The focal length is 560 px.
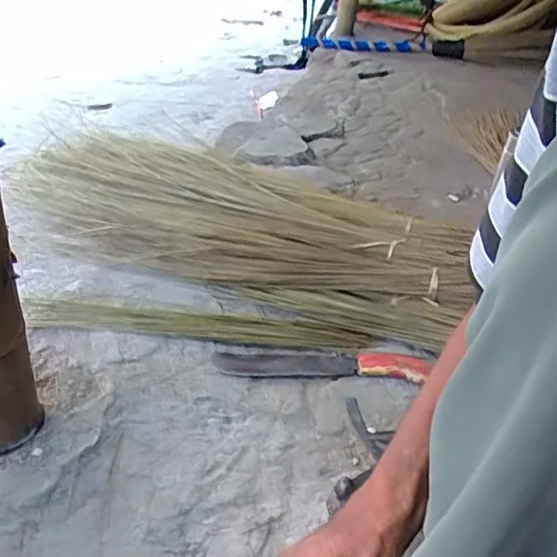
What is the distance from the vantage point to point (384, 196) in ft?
4.050

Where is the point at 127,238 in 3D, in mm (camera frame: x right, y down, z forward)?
(-262, -70, 975)

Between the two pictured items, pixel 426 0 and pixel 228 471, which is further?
pixel 426 0

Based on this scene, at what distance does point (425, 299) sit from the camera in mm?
830

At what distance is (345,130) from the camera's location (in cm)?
162.6

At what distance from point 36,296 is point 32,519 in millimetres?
405

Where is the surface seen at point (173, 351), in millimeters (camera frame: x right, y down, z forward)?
(-150, 104, 803)

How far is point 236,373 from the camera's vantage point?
783 millimetres

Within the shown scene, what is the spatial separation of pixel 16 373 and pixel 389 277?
0.530m

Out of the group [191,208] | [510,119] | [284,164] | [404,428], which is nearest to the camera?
[404,428]

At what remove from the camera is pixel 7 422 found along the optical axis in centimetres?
62.7

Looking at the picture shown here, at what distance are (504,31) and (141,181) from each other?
192.9 cm

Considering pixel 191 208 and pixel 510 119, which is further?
pixel 510 119

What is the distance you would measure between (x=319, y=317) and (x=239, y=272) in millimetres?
148

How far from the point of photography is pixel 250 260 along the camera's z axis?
0.902 metres

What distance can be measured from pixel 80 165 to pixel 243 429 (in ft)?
2.493

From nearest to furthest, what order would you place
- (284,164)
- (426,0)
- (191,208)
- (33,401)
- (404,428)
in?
(404,428)
(33,401)
(191,208)
(284,164)
(426,0)

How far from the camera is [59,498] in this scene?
60.3 cm

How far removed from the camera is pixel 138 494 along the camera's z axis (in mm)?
620

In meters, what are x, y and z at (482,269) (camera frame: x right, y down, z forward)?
(0.146, -0.006, 0.400)

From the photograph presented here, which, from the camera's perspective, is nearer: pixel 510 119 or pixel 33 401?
pixel 33 401

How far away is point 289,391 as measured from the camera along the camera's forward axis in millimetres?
768

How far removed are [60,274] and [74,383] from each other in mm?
279
